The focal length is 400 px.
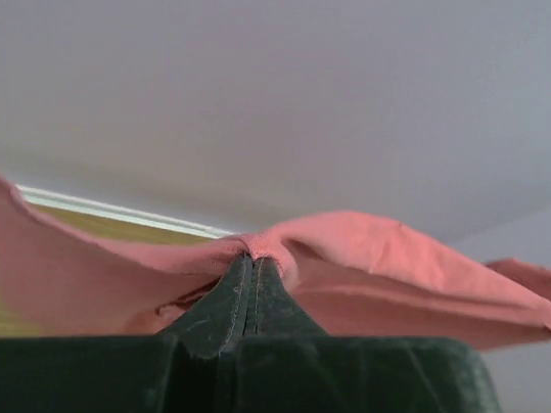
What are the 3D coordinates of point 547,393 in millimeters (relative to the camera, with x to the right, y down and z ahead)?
(514, 353, 744)

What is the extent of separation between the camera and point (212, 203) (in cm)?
65.1

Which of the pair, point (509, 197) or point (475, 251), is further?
point (475, 251)

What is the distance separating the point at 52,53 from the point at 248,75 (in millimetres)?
183

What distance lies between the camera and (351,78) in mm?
429

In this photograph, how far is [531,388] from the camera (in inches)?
30.13

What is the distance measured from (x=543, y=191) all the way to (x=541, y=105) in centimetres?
29.8

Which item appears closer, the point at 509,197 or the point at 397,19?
the point at 397,19

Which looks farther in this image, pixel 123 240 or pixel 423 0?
pixel 123 240

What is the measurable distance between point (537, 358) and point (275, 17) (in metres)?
0.804

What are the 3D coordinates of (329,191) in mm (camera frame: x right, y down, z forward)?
(88, -24, 654)

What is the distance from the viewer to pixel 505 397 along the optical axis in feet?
2.611

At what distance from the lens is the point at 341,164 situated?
0.583 metres

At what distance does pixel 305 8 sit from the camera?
34.9 cm

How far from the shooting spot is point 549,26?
39.2 cm

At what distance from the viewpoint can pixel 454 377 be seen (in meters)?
0.032

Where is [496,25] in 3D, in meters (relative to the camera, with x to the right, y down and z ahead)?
(0.210, -0.173, 0.385)

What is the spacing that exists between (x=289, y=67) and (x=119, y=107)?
0.189 m

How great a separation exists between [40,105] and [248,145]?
238 mm

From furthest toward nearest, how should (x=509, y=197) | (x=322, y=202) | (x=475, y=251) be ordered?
(x=475, y=251) → (x=509, y=197) → (x=322, y=202)

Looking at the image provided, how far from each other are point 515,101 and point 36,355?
576 mm

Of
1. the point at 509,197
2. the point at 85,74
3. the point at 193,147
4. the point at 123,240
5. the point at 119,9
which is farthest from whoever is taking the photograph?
the point at 509,197

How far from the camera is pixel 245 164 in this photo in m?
0.559
